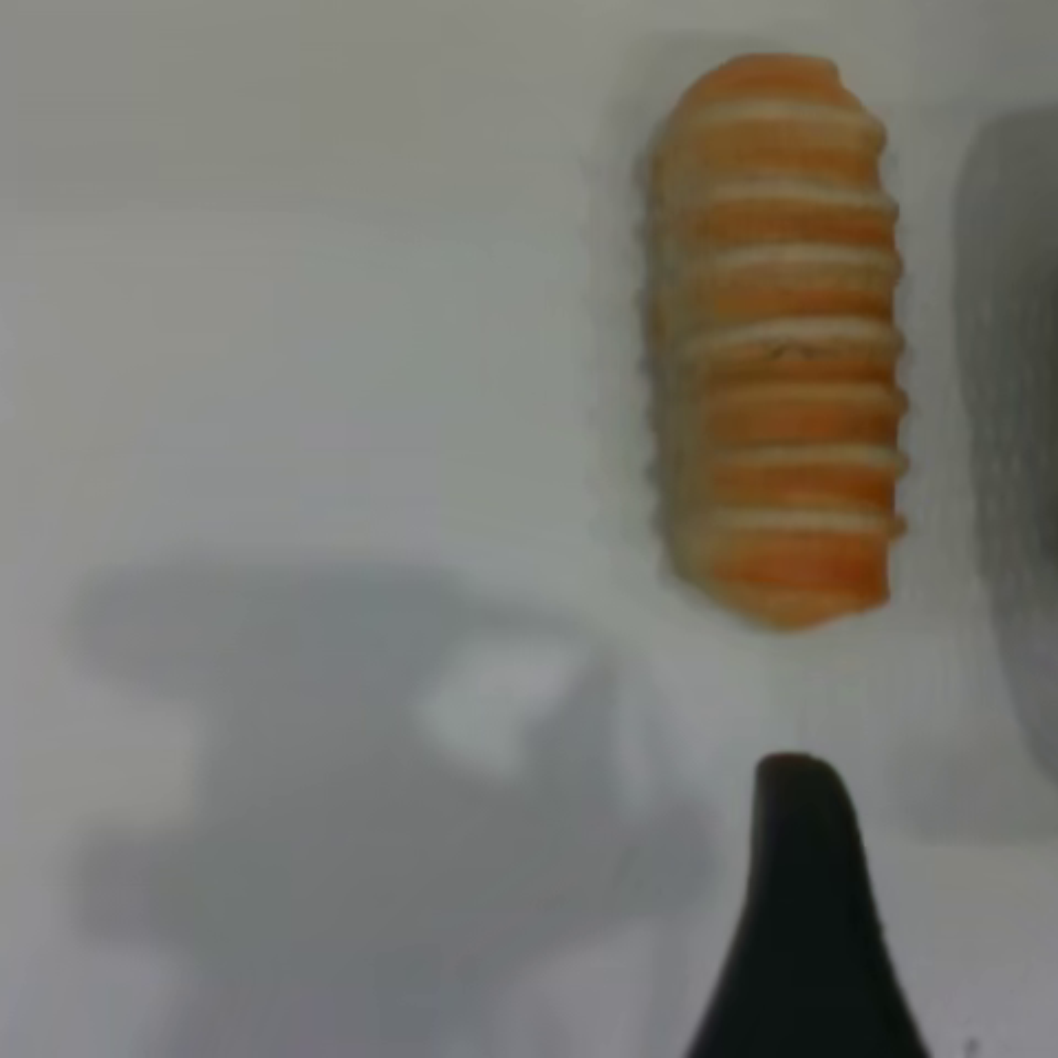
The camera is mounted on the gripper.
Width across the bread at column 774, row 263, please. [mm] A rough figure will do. About 65 millimeters.
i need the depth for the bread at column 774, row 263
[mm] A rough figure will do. About 338 millimeters.
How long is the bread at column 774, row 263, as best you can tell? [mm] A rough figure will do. About 149 millimeters.
